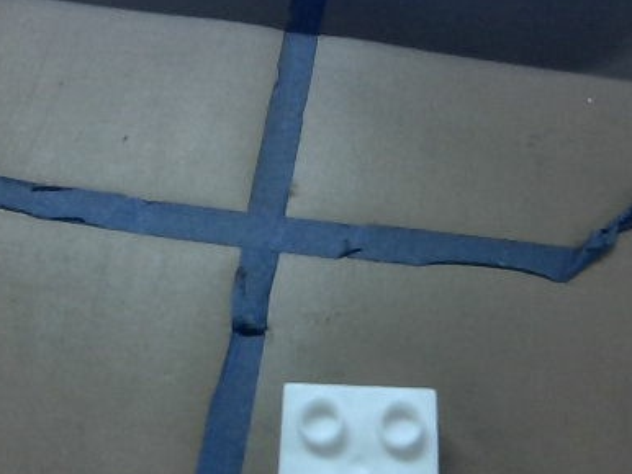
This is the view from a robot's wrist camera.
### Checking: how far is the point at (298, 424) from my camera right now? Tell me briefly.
From where the picture was taken, the point at (298, 424) is about 15.2 centimeters away.

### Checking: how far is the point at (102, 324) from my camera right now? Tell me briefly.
From where the picture was taken, the point at (102, 324) is about 18.7 centimeters away.

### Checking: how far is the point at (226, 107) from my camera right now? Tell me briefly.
From where the picture was taken, the point at (226, 107) is about 21.2 centimeters away.

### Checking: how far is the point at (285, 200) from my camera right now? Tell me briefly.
From where the picture was taken, the point at (285, 200) is about 19.9 centimeters away.

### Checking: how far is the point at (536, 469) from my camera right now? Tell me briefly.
From where the picture was taken, the point at (536, 469) is about 16.8 centimeters away.

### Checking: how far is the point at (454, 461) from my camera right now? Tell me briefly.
From where the picture was taken, the point at (454, 461) is about 17.0 centimeters away.

